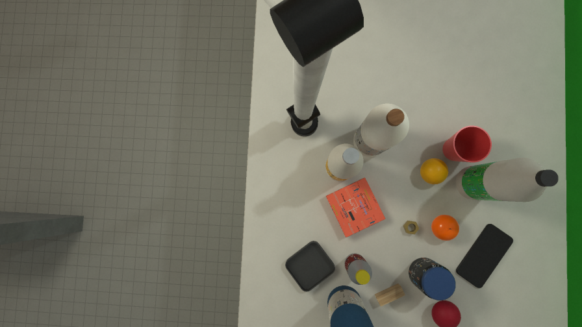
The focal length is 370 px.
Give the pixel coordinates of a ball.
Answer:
(445, 314)

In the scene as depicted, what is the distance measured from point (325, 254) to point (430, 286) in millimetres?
259

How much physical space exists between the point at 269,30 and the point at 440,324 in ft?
2.873

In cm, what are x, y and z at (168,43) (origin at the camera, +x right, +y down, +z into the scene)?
(-58.9, -58.0, 176.1)

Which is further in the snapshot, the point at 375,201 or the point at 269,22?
the point at 269,22

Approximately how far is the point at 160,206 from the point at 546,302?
1478 millimetres

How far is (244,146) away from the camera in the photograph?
169.8cm

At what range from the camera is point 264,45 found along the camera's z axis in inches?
40.06

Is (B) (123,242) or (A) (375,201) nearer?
(A) (375,201)

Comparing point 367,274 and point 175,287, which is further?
point 175,287

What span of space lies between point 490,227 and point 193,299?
1274 millimetres

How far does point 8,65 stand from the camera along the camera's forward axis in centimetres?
180.2

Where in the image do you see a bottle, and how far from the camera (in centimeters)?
(505, 180), 71.6 centimeters

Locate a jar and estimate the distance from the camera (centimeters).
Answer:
(432, 278), 82.5 centimeters

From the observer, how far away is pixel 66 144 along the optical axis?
68.94 inches

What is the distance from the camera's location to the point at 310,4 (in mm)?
286

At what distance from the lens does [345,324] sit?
2.322 feet

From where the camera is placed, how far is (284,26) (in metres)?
0.289

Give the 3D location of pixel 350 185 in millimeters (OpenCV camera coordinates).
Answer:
(153, 56, 943)

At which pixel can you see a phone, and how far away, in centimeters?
(484, 255), 92.9 centimeters

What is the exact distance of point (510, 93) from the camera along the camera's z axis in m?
0.966
